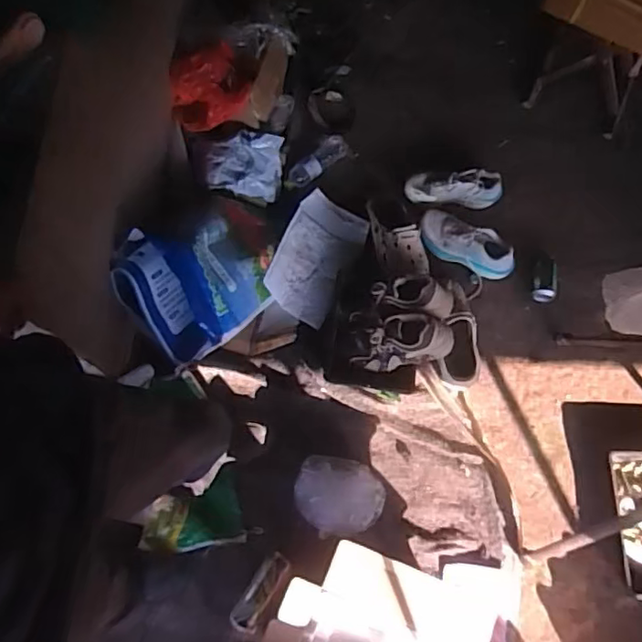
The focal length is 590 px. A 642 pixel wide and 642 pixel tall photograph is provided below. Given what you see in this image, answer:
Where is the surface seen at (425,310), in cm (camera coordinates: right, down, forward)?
(24.5, -2.6, 138.5)

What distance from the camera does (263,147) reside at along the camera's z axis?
5.133ft

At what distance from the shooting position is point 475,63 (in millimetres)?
1759

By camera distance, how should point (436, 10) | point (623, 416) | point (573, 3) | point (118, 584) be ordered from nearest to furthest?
point (118, 584)
point (573, 3)
point (623, 416)
point (436, 10)

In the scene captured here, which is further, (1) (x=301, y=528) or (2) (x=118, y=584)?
(1) (x=301, y=528)

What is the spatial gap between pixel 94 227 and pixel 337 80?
1050 mm

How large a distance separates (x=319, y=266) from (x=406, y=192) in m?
0.324

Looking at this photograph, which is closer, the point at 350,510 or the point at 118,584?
the point at 118,584

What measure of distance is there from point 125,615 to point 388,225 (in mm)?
1115

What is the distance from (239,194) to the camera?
1.571 meters

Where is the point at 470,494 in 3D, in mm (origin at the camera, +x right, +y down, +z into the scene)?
(355, 410, 1407)

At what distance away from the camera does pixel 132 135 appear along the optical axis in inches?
51.44

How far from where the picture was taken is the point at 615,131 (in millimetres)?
1646

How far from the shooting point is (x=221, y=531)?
4.434ft

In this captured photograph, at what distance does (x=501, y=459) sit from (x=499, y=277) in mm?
480

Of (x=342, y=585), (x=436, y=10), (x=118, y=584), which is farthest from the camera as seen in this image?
(x=436, y=10)

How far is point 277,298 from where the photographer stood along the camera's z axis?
59.24 inches

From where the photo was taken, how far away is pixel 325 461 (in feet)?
4.541

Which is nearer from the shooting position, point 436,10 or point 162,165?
point 162,165

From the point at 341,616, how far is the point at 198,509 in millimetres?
416

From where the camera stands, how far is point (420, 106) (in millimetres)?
1843

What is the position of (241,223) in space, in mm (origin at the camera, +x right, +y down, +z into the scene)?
(-206, -254, 1530)

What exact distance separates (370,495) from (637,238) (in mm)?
984
